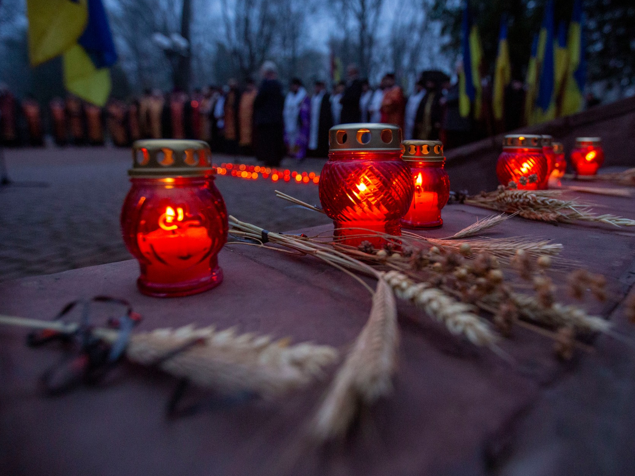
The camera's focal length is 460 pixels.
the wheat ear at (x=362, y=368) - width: 2.6 cm.
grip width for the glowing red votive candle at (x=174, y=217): 9.0 cm.
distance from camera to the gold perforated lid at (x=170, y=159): 38.8 cm.
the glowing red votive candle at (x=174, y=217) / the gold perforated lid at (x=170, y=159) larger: The glowing red votive candle.
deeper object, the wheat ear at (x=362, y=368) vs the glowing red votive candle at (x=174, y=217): The glowing red votive candle.
